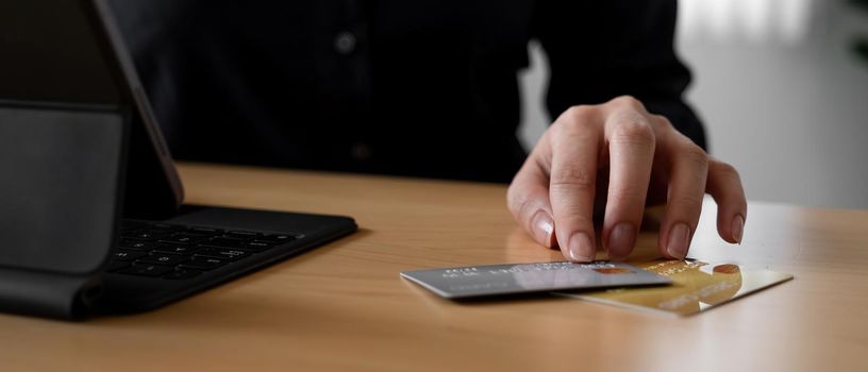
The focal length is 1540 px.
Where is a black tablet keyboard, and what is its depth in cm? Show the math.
Pixel: (186, 248)
Edge pixels: (112, 254), (299, 237)
Apparent size = sqrt((299 - 112)^2 + (254 - 237)^2) = 188 px
Actual size: about 6.3 cm
Depth = focal length * actual size / apparent size = 1540 * 6.3 / 188 = 51.6 cm
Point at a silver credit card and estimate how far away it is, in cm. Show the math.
Pixel: (531, 279)
Edge pixels: (403, 276), (669, 279)
Apparent size = sqrt((669 - 403)^2 + (279 - 276)^2) = 266 px
Actual size: about 8.5 cm
Depth = focal length * actual size / apparent size = 1540 * 8.5 / 266 = 49.2 cm
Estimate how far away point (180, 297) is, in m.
0.47
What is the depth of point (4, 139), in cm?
45.3
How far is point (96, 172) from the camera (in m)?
0.43
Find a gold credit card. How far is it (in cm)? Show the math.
Pixel: (687, 287)
Edge pixels: (557, 293), (791, 276)
Apparent size = sqrt((791 - 557)^2 + (293 - 276)^2) = 235 px
Actual size: about 7.4 cm
Depth = focal length * actual size / apparent size = 1540 * 7.4 / 235 = 48.5 cm
